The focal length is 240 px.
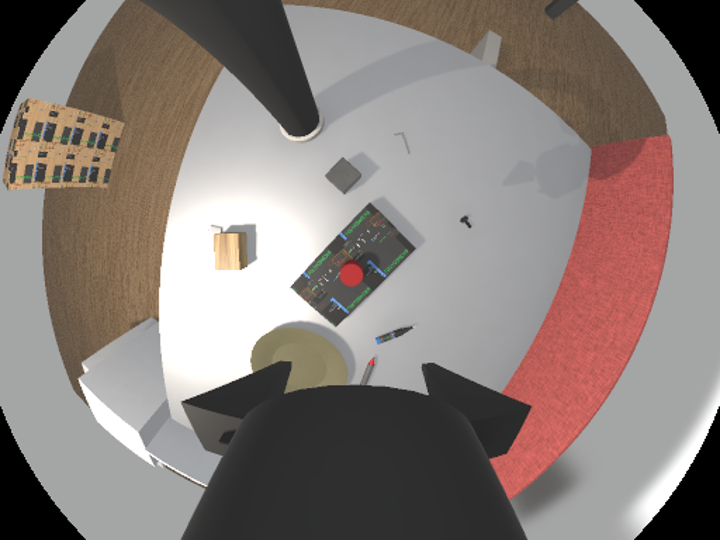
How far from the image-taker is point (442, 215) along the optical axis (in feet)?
1.54

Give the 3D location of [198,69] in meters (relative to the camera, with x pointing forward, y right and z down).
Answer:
(1.023, -1.184, -1.473)

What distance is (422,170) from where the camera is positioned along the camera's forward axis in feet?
1.47

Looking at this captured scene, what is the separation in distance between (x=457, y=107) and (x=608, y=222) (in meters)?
0.49

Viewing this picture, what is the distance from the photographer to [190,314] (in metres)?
0.50

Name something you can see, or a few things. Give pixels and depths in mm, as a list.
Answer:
- box (360, 246): 443 mm
- marker (393, 335): 507 mm
- block (343, 176): 402 mm
- plate (304, 356): 526 mm
- cylinder (352, 273): 413 mm

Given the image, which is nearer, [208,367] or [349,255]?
[349,255]

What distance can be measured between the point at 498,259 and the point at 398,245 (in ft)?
0.84

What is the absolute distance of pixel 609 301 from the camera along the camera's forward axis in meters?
0.33

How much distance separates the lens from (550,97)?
1.13 m

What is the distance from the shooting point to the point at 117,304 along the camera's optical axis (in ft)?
4.58

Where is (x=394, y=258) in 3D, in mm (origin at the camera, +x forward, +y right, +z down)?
(449, 65, -23)

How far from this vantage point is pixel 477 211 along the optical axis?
468 mm

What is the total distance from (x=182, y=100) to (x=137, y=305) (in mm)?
1688

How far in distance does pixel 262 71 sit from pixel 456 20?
6.791 ft

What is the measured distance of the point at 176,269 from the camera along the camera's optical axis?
1.554 ft

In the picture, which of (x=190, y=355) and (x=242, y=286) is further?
(x=190, y=355)
